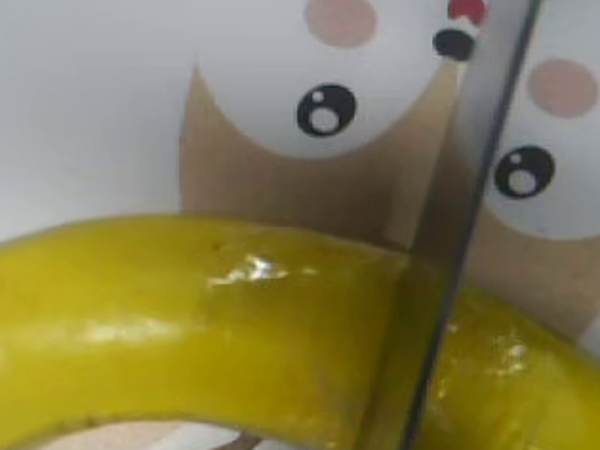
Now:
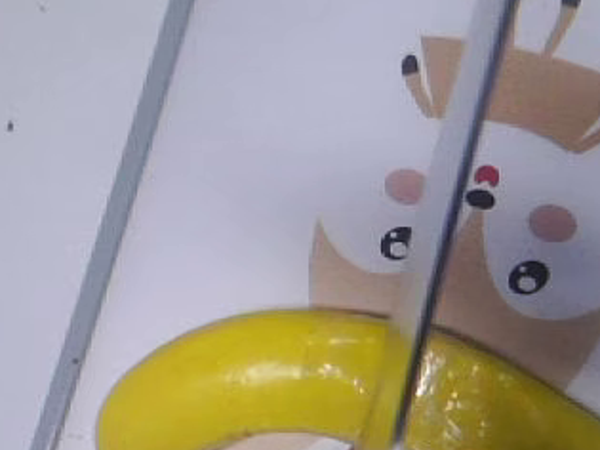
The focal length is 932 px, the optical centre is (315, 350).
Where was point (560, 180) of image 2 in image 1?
[578, 20]
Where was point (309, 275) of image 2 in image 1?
[180, 160]
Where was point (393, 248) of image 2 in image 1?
[316, 119]
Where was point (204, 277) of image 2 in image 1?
[0, 154]
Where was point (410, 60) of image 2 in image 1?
out of view
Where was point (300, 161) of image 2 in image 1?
out of view
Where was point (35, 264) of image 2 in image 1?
out of view
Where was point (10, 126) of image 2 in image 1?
out of view
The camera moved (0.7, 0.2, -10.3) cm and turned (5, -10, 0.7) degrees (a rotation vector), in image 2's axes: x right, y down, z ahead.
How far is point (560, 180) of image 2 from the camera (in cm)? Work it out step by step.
In image 1: (578, 20)
Lens distortion: small
Without the rotation = (578, 20) rotated by (-5, 10, -0.7) degrees = (751, 86)
Shift in x = 751 - 560 = 191 px
Pixels from centre = 751 - 315 = 436 px
Depth = (focal length * move right - pixels from centre * move ahead) / shift = (932 * 0.7 - 436 * (-10.3)) / 191 = (652.4 - (-4490.8)) / 191 = 5143.2 / 191 = 26.9 cm
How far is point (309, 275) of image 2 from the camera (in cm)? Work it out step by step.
In image 1: (180, 160)
Lens distortion: small
Without the rotation = (180, 160) rotated by (-5, 10, -0.7) degrees = (343, 246)
Shift in x = 343 - 309 = 34 px
Pixels from centre = 343 - 315 = 28 px
Depth = (focal length * move right - pixels from centre * move ahead) / shift = (932 * 0.7 - 28 * (-10.3)) / 34 = (652.4 - (-288.4)) / 34 = 940.8 / 34 = 27.7 cm
